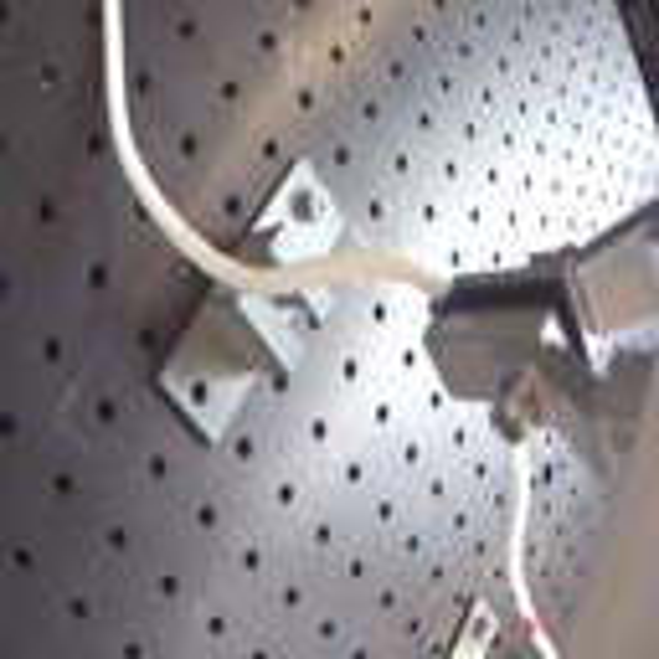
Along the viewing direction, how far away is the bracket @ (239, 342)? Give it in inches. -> 7.6
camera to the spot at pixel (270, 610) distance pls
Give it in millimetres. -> 215
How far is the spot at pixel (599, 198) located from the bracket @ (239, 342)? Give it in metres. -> 0.296
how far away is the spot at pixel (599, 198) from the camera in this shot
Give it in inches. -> 14.3
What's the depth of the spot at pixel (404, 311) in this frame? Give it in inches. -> 9.9
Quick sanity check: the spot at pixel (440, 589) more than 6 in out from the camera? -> yes
